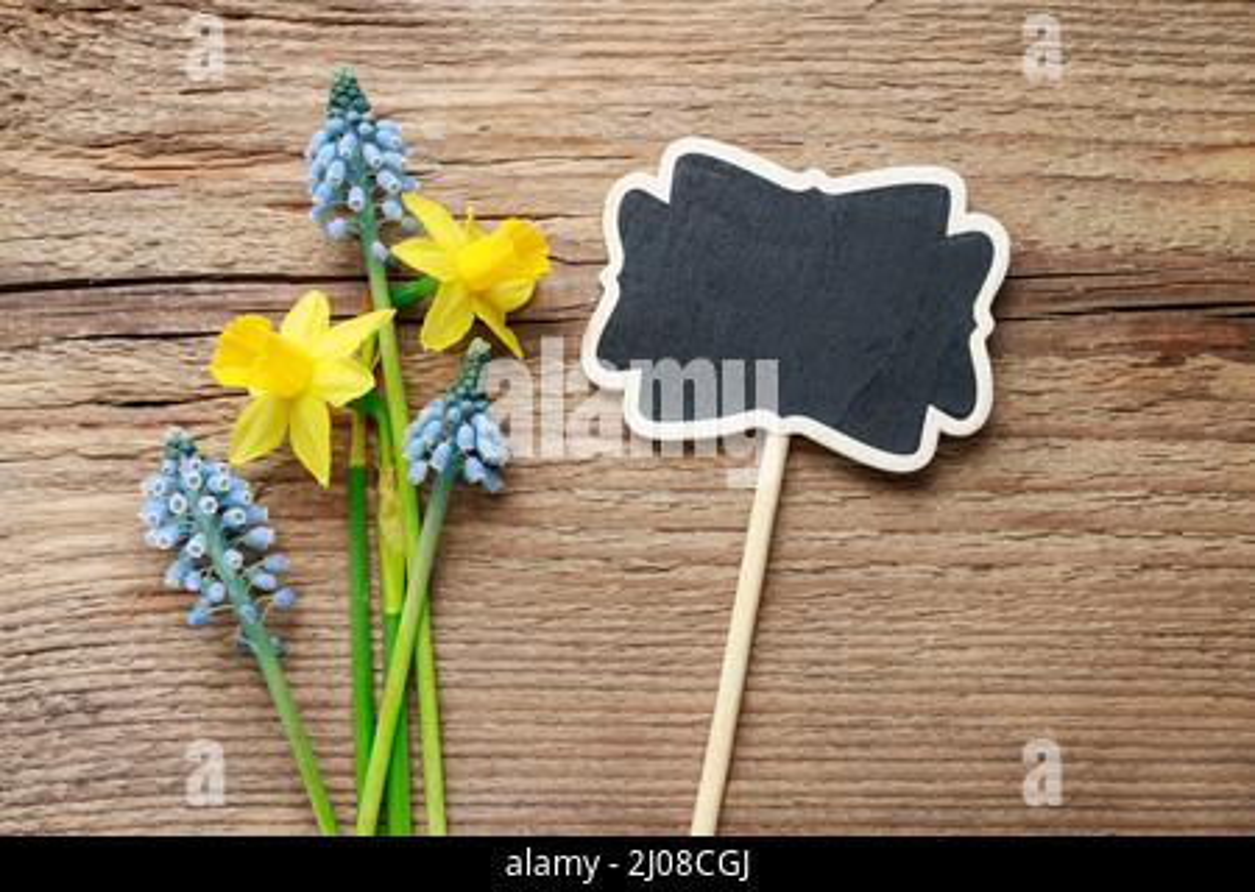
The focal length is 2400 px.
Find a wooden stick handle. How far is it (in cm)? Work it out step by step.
Location: (740, 636)
Opposite edges: (701, 834), (779, 436)
Size in pixels = √((779 − 701)² + (834 − 436)²) = 406 px
Actual size ≈ 9.5 cm
Distance from the camera = focal length × actual size / size in pixels = 2400 × 9.5 / 406 = 56.2 cm
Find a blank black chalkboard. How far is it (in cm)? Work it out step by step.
Location: (796, 302)
Opposite edges: (606, 280), (991, 324)
Size in pixels = √((991 − 606)² + (324 − 280)²) = 388 px
Actual size ≈ 9.2 cm
Distance from the camera = focal length × actual size / size in pixels = 2400 × 9.2 / 388 = 56.9 cm
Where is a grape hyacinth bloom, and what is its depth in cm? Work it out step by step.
Location: (227, 575)
Opposite edges: (168, 433), (336, 832)
Size in pixels = √((336 − 168)² + (832 − 433)²) = 433 px
Actual size ≈ 9.9 cm
Distance from the camera = focal length × actual size / size in pixels = 2400 × 9.9 / 433 = 54.9 cm
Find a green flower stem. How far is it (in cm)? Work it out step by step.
Location: (408, 533)
Opposite edges: (369, 204), (442, 834)
Size in pixels = √((442 − 369)² + (834 − 204)²) = 634 px
Actual size ≈ 14.9 cm
Distance from the camera = focal length × actual size / size in pixels = 2400 × 14.9 / 634 = 56.4 cm
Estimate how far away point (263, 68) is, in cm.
58.5
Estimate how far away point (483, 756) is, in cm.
56.5
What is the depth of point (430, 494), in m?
0.568
